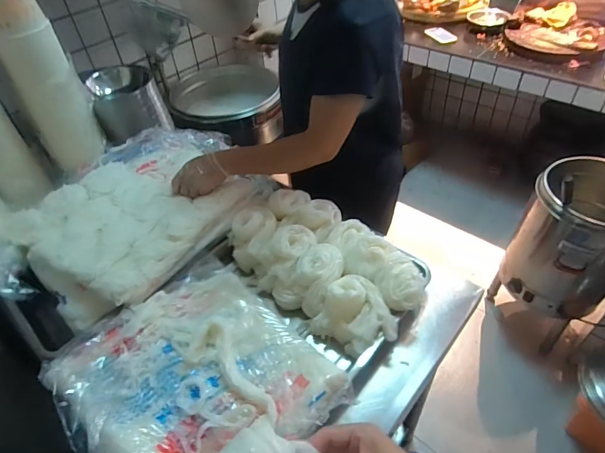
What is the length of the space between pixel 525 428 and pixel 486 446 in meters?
0.22

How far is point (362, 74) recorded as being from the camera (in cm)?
76.1

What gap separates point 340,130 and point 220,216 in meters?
0.31

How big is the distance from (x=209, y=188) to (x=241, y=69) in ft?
2.76

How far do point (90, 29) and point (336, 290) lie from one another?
47.10 inches

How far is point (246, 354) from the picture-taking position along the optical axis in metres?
0.69

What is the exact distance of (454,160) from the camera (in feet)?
7.91

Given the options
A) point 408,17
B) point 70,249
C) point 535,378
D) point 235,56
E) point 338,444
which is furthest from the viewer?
point 408,17

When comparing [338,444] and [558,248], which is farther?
[558,248]

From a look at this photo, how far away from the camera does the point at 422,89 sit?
8.084 feet

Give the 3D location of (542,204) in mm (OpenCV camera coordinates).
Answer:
(729, -66, 1237)

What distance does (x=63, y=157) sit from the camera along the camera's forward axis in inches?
39.16

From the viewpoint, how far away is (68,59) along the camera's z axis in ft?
3.04

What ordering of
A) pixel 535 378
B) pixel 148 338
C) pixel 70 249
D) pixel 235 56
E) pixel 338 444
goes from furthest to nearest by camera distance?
pixel 235 56 > pixel 535 378 > pixel 70 249 > pixel 148 338 > pixel 338 444

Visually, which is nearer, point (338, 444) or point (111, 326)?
point (338, 444)

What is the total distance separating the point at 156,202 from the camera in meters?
0.89

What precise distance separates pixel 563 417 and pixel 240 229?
1.30 m

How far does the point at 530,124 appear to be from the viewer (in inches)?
82.74

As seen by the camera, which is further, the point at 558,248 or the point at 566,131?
the point at 566,131

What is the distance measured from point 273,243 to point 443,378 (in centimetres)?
96.1

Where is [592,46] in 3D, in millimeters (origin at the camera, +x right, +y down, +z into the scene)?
(1055, -657, 1482)

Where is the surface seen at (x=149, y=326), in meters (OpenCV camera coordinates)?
(-0.275, 0.180, 0.730)

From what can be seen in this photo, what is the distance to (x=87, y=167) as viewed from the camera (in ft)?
3.35
